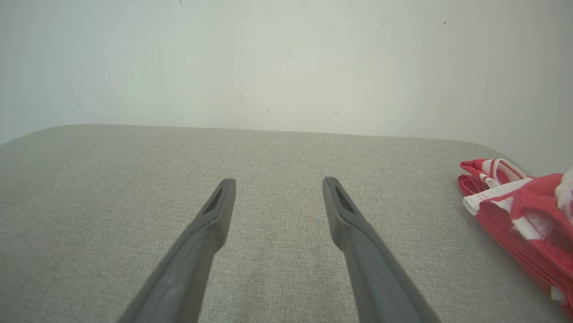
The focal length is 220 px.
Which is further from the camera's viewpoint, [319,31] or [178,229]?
[319,31]

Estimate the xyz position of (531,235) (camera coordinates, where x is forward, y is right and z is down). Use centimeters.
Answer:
(15.7, 18.6, 4.3)

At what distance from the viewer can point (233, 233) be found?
21.3 cm

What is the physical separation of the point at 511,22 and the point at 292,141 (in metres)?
0.528

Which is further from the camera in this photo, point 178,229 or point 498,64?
point 498,64

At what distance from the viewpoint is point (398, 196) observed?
257 mm

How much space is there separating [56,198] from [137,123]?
478 millimetres

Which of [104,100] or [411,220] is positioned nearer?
[411,220]

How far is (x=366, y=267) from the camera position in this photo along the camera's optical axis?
6.8 cm

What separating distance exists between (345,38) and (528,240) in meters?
0.491

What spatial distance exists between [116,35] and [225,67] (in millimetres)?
296

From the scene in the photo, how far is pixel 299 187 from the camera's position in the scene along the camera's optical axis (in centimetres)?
27.1

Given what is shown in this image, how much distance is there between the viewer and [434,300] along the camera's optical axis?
164 mm

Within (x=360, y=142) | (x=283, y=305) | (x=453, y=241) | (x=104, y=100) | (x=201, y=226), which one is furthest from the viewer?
(x=104, y=100)

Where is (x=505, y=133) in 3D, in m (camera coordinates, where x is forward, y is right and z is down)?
(0.535, 0.554, -0.117)

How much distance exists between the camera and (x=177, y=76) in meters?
0.574

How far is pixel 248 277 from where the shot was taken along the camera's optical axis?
7.09 inches

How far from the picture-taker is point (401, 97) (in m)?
0.530

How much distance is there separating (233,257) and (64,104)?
0.837 m

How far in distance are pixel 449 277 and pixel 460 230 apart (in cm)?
6.3

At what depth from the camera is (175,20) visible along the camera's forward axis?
511mm

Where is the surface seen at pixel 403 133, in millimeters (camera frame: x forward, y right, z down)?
(571, 303, -119)

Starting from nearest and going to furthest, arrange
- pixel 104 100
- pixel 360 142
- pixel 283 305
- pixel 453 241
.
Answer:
1. pixel 283 305
2. pixel 453 241
3. pixel 360 142
4. pixel 104 100
